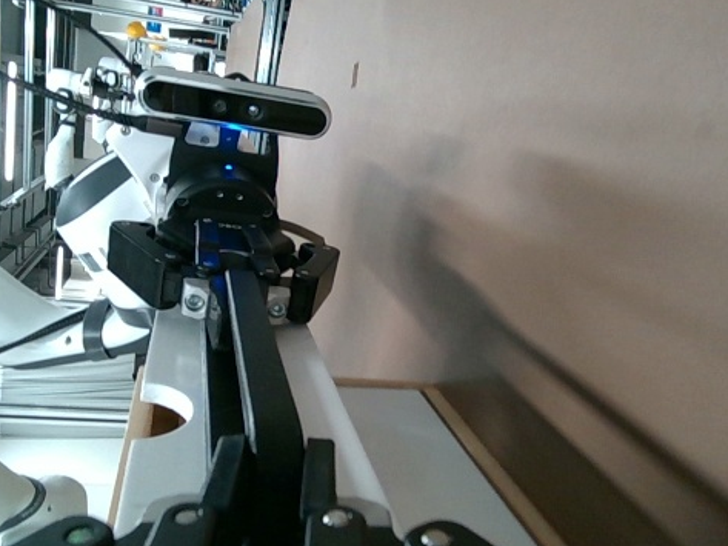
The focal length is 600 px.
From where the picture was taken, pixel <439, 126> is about 46.7 cm away.
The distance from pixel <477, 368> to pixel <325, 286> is 12.5 cm.
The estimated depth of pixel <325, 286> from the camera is 31.1 cm.
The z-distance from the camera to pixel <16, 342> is 54.8 cm.
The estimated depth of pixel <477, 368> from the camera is 38.0 cm.
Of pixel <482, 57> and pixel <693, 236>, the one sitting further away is pixel <482, 57>.
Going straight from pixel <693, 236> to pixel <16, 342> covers 56.2 cm.
